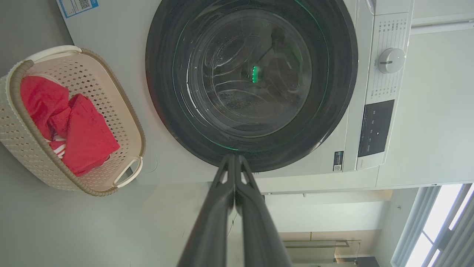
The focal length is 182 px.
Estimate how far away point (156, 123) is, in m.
0.502
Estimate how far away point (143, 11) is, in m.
0.394
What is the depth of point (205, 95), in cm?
47.2
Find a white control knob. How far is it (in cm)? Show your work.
Pixel: (392, 60)
Edges: (376, 60), (405, 60)
Size in pixels = 405 - 376 = 29 px
Physical size: about 6.2 cm
Distance from the camera = focal length * physical size / size in pixels = 182 * 6.2 / 29 = 38.9 cm
